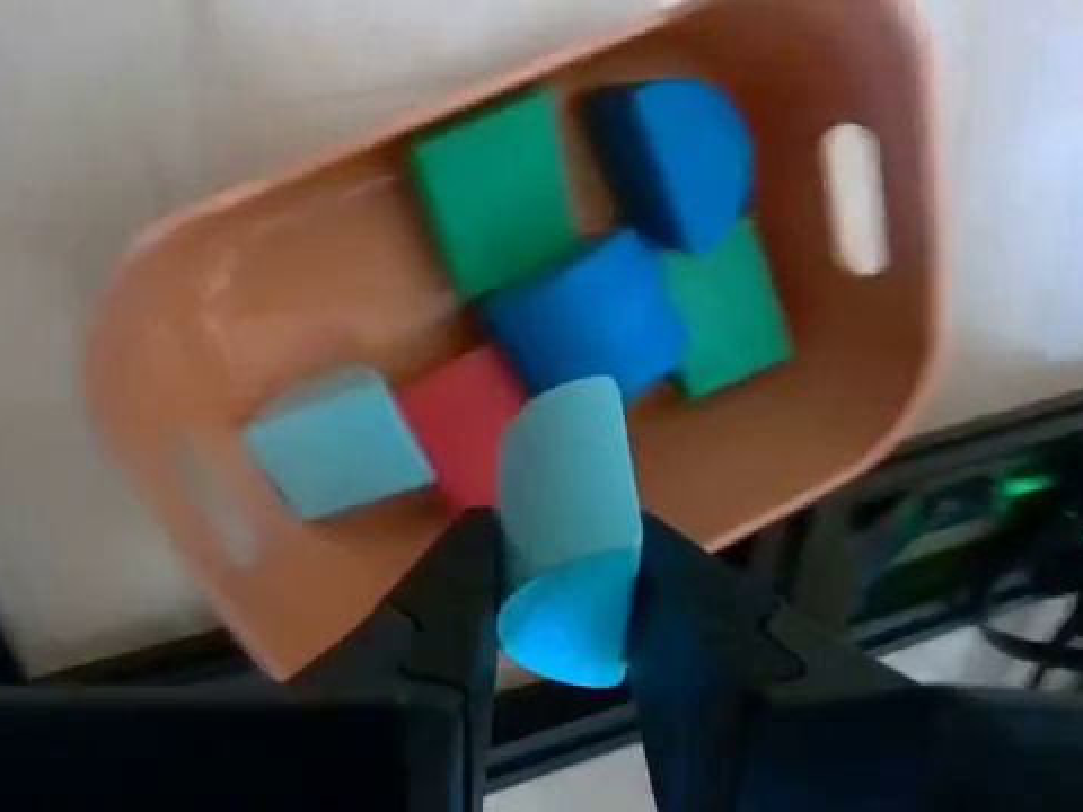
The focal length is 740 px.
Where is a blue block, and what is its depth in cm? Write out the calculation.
Pixel: (666, 125)
Edges: (651, 83), (707, 250)
Size in pixels = sqrt((707 - 651)^2 + (250 - 83)^2) = 176 px
Physical size ≈ 3.7 cm
Distance from the camera = focal length * physical size / size in pixels = 740 * 3.7 / 176 = 15.6 cm
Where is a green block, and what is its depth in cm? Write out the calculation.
Pixel: (490, 172)
Edges: (476, 115), (532, 275)
Size in pixels = sqrt((532 - 476)^2 + (275 - 115)^2) = 170 px
Physical size ≈ 3.6 cm
Distance from the camera = focal length * physical size / size in pixels = 740 * 3.6 / 170 = 15.7 cm
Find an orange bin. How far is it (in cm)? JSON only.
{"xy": [280, 285], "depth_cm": 17.1}
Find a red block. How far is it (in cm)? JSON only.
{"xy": [461, 402], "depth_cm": 17.1}
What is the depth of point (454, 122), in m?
0.149
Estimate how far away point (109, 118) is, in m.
0.151
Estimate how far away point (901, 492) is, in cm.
22.8
